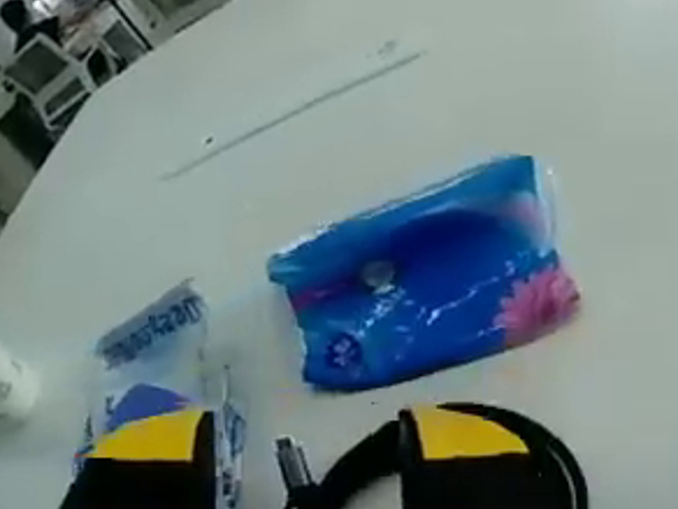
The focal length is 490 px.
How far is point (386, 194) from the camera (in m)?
0.300
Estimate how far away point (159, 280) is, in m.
0.373
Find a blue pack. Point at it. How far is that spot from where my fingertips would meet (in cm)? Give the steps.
Where the fingertips would meet: pixel (349, 407), depth ≈ 12.8 cm
Blue pack: pixel (444, 275), depth ≈ 21.0 cm
Forward = object depth − fingertip depth = 21.0 − 12.8 = 8.2 cm
Right of the fingertips ≈ 4.9 cm
Down from the fingertips ≈ -2.5 cm
Total distance = √(forward² + right² + down²) = √(8.2² + 4.9² + (-2.5)²) = 9.9 cm
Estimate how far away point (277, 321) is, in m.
0.275
